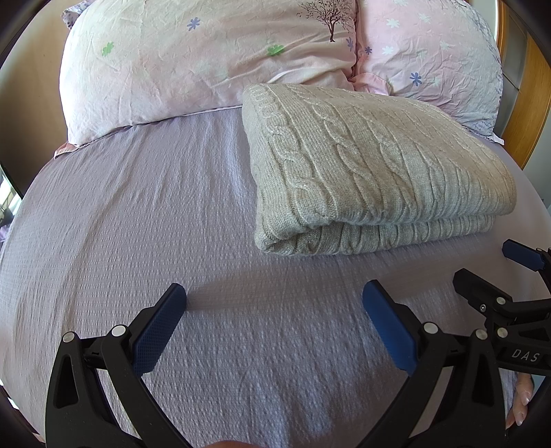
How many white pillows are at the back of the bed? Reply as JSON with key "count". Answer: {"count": 2}
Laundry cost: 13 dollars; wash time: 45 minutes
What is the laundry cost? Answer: The laundry cost is 13 dollars.
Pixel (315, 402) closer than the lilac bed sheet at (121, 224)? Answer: yes
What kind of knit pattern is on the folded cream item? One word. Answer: Cable
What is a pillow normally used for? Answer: A pillow is normally used to support the head while sleeping or resting.
